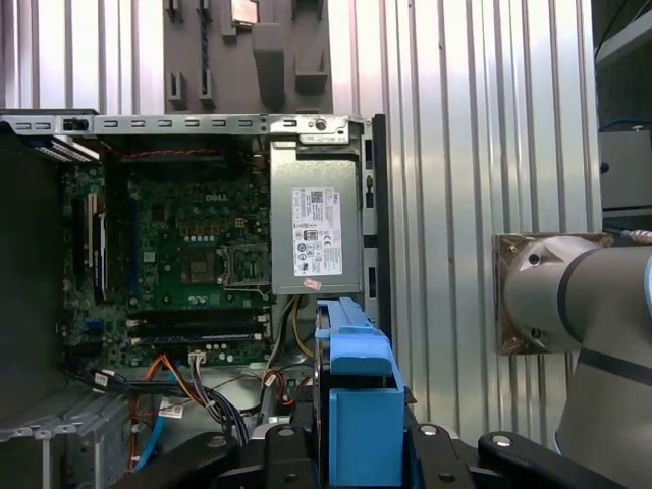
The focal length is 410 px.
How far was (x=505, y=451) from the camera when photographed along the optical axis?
0.105 metres

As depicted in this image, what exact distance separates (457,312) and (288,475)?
48.0 centimetres

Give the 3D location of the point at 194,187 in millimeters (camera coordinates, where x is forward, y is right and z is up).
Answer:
(489, -157, 74)

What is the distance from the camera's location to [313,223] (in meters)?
0.358

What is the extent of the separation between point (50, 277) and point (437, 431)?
18.53 inches

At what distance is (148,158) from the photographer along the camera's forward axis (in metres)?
0.350

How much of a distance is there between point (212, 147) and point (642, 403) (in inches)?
16.64

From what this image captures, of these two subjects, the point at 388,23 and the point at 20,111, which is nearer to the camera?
the point at 20,111

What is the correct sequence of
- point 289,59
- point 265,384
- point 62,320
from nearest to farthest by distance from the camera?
point 265,384 < point 62,320 < point 289,59

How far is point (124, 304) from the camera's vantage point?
18.80 inches

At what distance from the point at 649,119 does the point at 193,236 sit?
1.773 metres

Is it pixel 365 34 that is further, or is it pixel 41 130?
pixel 365 34

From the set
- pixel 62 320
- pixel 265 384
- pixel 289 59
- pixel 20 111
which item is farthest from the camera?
pixel 289 59

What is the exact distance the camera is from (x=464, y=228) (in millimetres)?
536

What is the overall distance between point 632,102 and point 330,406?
74.48 inches

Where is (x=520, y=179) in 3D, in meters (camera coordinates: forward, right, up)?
(0.544, 0.266, 0.094)

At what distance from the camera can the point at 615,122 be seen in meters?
1.473

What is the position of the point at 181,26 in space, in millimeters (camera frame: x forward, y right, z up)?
(506, -179, 281)

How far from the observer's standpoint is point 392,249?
0.530 m

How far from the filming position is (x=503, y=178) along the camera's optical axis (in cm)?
54.4

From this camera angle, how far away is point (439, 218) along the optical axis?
53.4 cm

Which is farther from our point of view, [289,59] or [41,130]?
[289,59]

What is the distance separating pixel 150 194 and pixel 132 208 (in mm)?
26
